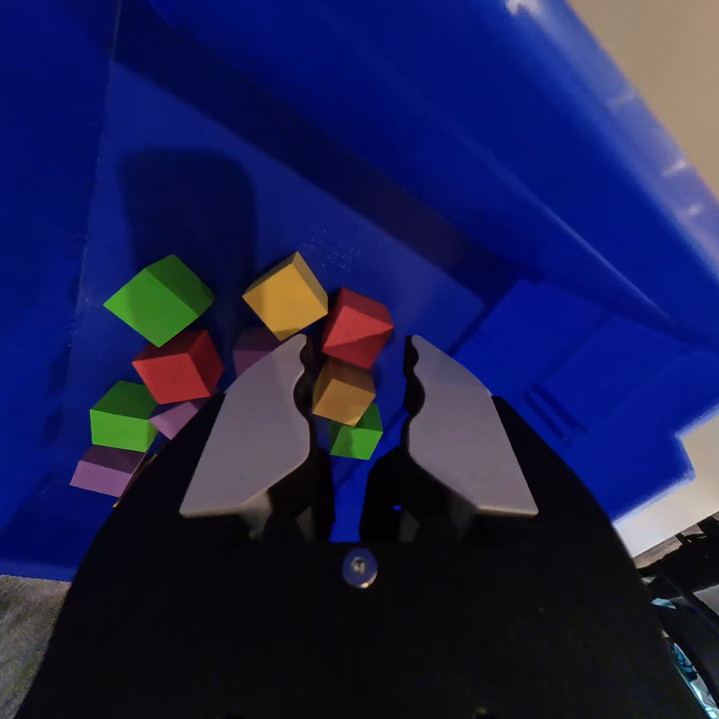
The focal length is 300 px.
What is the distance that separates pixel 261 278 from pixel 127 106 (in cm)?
7.1

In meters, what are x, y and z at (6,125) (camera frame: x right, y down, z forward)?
(-0.094, -0.062, 0.080)

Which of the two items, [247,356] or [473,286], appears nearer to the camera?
[247,356]

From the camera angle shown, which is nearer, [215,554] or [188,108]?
[215,554]

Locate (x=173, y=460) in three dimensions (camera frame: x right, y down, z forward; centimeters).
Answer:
(-4.4, 2.4, 7.2)

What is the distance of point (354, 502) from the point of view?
0.214 metres

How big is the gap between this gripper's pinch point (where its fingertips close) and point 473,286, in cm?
6.8

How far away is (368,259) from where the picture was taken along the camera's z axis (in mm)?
144

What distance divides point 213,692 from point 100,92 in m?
0.163

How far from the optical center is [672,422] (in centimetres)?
9.0

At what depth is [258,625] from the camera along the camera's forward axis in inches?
1.71

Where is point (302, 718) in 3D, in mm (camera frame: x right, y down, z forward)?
(-7, 43, 36)

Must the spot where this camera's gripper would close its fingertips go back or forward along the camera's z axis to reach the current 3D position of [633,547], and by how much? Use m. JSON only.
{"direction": "forward", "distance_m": 0.207}

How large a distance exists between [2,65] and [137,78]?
0.040 meters

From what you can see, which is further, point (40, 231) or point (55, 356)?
point (55, 356)

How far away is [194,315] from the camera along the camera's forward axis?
4.87 inches

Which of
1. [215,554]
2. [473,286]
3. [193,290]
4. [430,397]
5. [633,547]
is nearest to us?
[215,554]

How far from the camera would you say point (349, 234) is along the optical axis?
0.449ft

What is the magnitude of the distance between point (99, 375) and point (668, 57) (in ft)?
0.949

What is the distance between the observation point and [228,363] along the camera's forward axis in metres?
0.167

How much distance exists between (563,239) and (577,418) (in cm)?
6.8

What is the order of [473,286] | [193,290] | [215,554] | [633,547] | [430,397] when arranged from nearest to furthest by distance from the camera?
[215,554] < [430,397] < [193,290] < [473,286] < [633,547]

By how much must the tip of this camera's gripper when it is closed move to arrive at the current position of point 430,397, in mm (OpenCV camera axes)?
(22, 20, -53)

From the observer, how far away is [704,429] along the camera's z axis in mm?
243

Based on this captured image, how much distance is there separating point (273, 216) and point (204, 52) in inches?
2.07

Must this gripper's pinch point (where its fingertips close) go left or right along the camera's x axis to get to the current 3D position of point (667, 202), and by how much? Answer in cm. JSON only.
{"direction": "right", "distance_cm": 4.8}

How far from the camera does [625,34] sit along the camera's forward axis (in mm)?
110
